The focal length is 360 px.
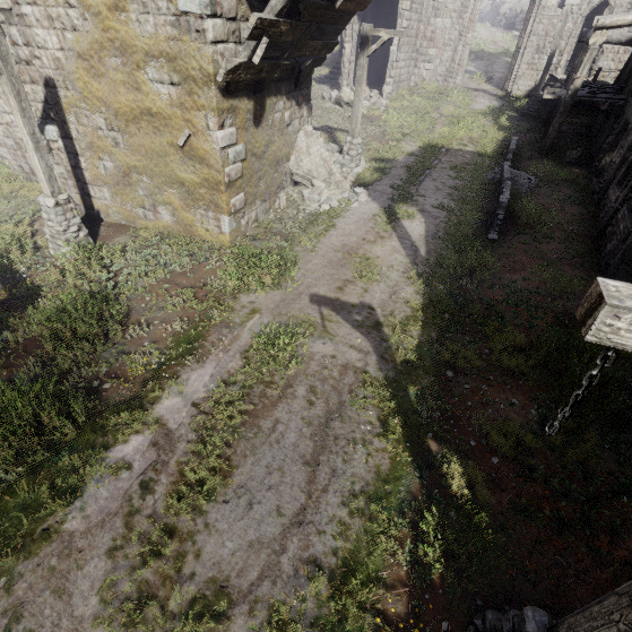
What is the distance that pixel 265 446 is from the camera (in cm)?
578

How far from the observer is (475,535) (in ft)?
15.6

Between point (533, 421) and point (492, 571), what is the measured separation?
274cm

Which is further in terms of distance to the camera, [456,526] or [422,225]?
[422,225]

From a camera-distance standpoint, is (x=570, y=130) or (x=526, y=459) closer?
(x=526, y=459)

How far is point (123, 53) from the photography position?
8.16 m

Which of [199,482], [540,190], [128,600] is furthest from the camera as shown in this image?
[540,190]

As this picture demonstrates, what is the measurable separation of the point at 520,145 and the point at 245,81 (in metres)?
15.2

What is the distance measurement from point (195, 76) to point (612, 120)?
18083mm

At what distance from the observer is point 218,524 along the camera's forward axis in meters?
4.92

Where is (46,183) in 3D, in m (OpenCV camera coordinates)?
(-6.70, -3.31, 9.05)

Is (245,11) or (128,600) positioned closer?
(128,600)

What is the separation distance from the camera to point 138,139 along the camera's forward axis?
30.6ft

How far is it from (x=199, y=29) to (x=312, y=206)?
5921 millimetres

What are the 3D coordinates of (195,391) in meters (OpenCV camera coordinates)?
(-2.14, 1.33, 6.48)

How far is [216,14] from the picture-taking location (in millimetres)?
7267

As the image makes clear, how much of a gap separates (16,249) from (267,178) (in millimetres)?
7408

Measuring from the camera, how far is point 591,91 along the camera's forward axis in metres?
16.5

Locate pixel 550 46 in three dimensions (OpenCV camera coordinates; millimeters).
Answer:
(15003, -17258, 22584)

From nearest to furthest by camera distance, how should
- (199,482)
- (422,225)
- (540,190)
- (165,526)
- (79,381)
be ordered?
(165,526), (199,482), (79,381), (422,225), (540,190)

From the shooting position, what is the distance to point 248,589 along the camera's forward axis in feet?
14.3

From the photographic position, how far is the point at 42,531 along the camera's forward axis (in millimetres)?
4794

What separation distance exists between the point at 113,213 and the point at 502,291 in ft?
37.8
